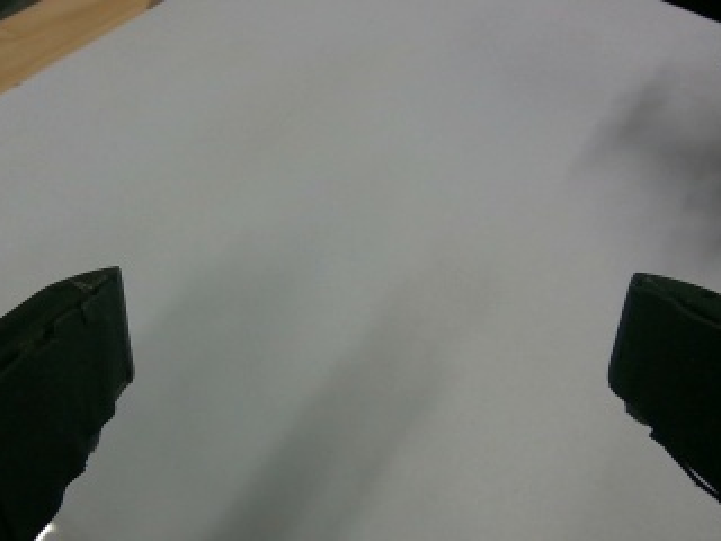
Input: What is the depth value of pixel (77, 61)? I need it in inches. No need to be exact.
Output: around 12 inches
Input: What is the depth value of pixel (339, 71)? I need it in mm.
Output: around 330 millimetres
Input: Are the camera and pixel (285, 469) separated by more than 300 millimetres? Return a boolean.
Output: false
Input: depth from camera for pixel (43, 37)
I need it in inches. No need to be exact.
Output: around 13 inches
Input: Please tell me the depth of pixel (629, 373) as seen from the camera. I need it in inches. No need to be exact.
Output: around 3 inches
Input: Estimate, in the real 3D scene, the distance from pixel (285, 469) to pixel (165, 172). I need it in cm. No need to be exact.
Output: around 17 centimetres
